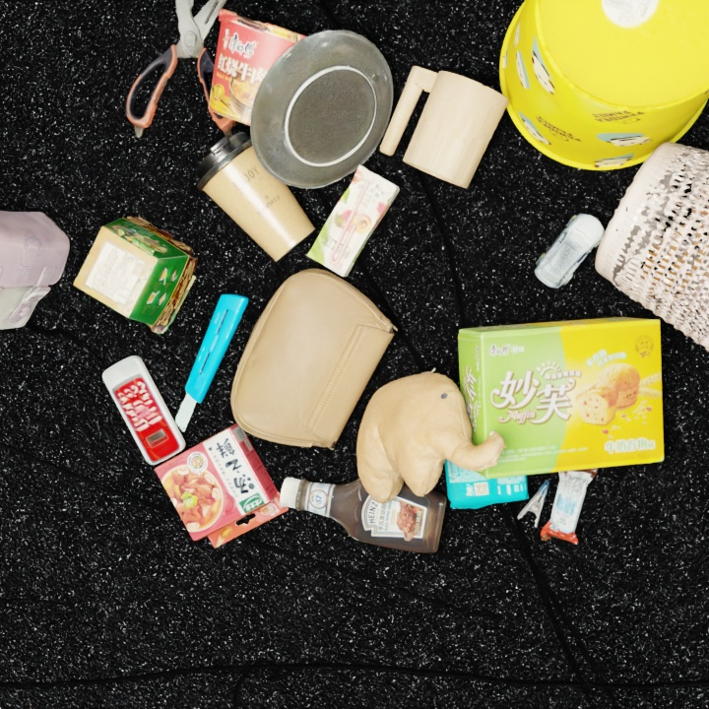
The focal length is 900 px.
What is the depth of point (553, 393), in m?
0.944
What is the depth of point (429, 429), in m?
0.938
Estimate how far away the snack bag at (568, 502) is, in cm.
104.2
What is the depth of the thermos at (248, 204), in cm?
104.6
